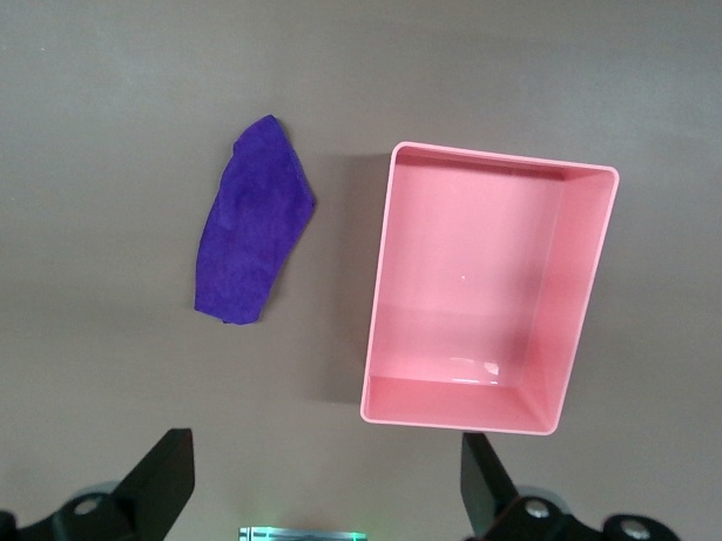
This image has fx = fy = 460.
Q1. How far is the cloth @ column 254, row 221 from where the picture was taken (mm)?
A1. Roughly 564 millimeters

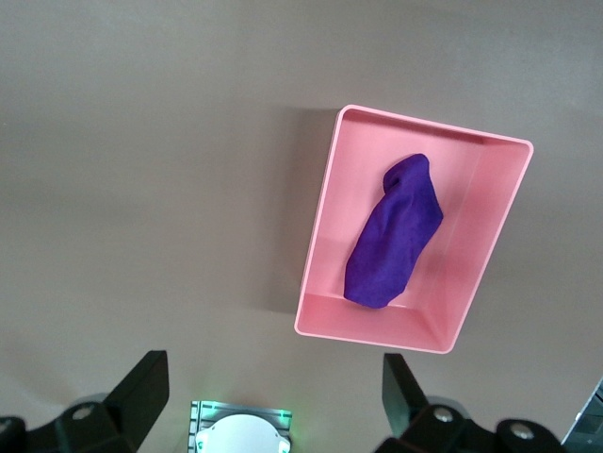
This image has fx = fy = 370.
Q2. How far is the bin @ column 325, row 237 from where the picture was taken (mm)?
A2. Roughly 581 millimeters

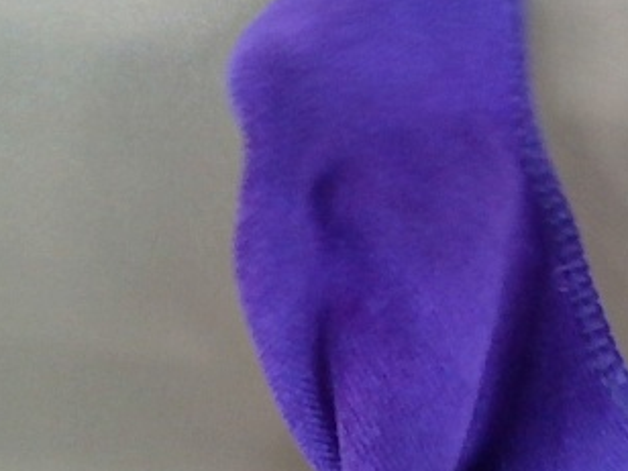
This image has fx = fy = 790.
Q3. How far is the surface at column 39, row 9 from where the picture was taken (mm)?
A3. Roughly 201 millimeters

